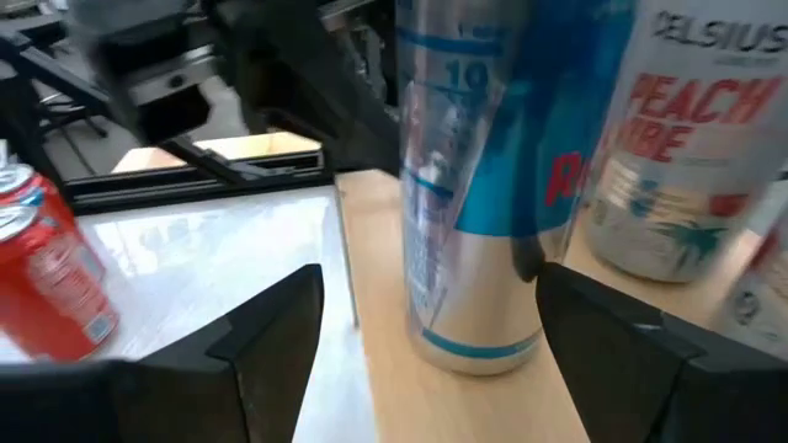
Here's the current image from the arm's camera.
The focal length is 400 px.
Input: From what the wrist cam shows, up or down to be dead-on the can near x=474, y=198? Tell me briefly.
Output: Up.
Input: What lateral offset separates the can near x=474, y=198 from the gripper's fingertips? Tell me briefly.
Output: 0.009 m to the right, more or less.
